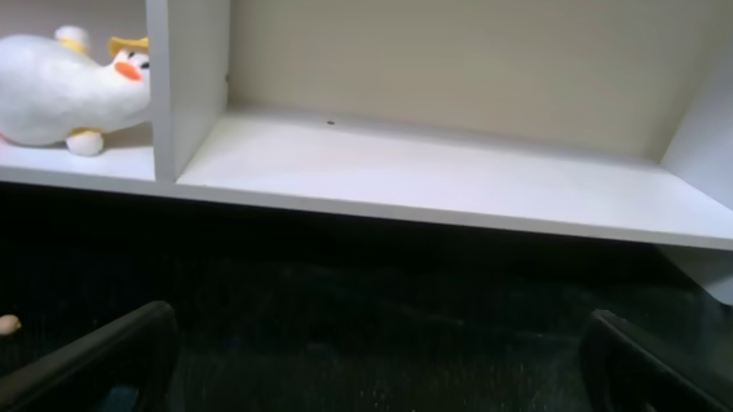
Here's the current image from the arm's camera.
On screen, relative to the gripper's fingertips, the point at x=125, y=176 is higher.
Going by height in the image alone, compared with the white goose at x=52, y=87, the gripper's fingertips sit lower.
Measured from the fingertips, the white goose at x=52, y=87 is 0.292m away.
